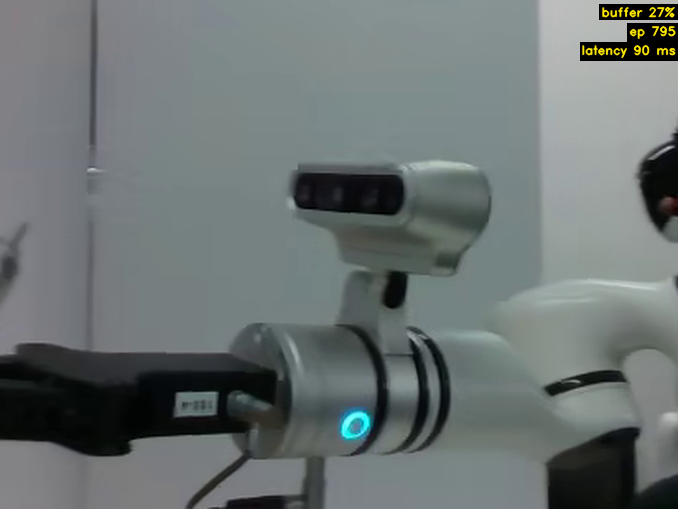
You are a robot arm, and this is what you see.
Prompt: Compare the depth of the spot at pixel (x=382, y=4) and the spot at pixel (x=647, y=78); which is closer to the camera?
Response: The spot at pixel (x=382, y=4)

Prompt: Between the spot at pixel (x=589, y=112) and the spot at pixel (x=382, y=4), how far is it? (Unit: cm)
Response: 208.3 centimetres

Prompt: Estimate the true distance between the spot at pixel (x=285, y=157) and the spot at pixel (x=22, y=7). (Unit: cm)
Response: 24.9 centimetres

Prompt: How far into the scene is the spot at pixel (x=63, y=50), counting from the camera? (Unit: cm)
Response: 86.6 centimetres

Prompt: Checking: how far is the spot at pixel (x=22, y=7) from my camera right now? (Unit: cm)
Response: 80.1 centimetres

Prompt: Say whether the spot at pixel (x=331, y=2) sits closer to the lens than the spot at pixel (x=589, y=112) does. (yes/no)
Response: Yes

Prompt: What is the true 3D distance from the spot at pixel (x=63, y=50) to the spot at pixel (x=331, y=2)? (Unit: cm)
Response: 23.7 centimetres

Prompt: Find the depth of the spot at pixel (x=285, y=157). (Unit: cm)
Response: 87.2 centimetres

